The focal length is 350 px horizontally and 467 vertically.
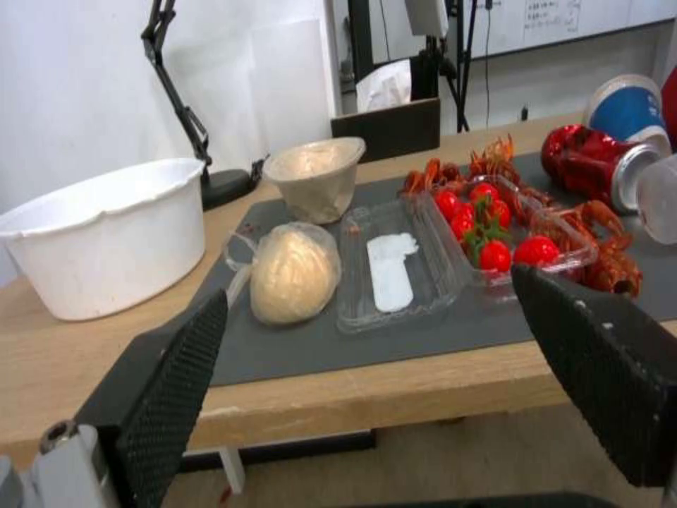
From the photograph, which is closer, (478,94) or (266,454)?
(266,454)

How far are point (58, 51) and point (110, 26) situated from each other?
0.134 m

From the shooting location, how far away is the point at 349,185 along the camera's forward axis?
0.470 metres

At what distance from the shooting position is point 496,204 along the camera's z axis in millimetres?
364

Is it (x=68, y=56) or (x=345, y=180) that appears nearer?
(x=345, y=180)

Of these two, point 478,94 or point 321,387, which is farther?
point 478,94

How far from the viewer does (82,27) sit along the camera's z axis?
2.511 ft

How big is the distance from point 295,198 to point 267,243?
131 mm

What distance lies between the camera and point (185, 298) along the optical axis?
39.6 centimetres

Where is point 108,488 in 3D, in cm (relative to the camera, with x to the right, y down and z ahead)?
(-4.3, 3.3, 6.5)

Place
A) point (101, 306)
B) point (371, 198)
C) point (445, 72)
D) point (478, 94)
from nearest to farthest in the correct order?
point (101, 306)
point (371, 198)
point (445, 72)
point (478, 94)

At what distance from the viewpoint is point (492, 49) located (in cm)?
234.7

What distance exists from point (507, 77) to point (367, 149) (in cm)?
241.2

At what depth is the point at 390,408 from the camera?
235 mm

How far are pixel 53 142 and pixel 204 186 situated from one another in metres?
0.469

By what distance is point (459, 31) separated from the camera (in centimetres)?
218.0

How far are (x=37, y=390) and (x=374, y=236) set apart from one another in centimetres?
35.1

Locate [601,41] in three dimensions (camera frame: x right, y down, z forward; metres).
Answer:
(1.988, -1.225, 2.538)

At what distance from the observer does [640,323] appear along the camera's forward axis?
0.081 meters

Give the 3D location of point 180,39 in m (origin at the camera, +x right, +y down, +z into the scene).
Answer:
(-0.351, -0.374, 0.774)

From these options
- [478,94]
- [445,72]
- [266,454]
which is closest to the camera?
[266,454]

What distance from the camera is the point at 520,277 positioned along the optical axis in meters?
0.115

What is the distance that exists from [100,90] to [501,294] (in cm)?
92.7
